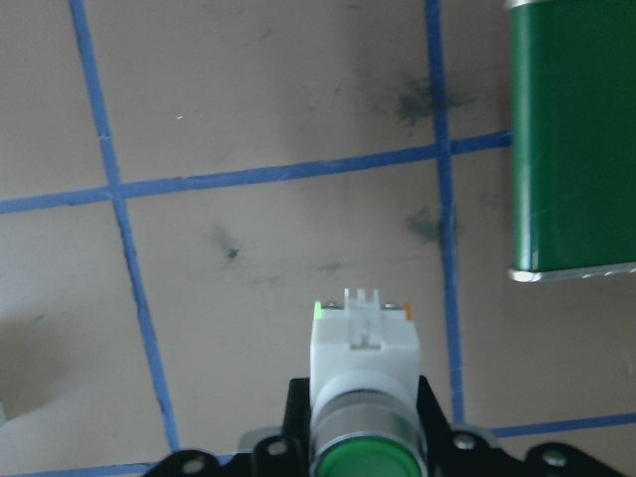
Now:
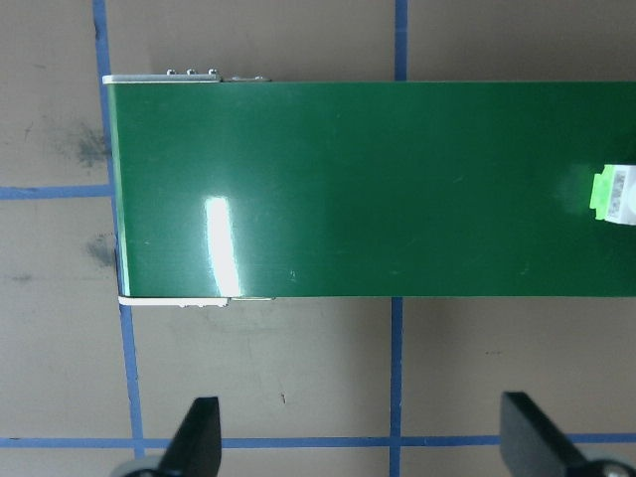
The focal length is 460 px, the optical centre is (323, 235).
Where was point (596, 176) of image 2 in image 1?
out of view
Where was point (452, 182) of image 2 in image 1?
out of view
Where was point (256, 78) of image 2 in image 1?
out of view
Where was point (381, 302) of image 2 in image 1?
out of view
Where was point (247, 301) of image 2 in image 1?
hidden
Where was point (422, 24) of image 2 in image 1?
out of view
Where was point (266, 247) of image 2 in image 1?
out of view
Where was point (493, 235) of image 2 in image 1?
out of view
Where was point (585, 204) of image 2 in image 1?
out of view
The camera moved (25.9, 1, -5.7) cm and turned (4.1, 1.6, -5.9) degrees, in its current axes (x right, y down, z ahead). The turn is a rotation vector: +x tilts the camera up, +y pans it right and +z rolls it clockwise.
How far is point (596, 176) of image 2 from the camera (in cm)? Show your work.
In image 1: out of view, so can't triangulate
Estimated depth ≈ 31.9 cm
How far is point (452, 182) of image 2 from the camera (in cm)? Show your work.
In image 1: out of view, so can't triangulate
Estimated depth ≈ 32.0 cm
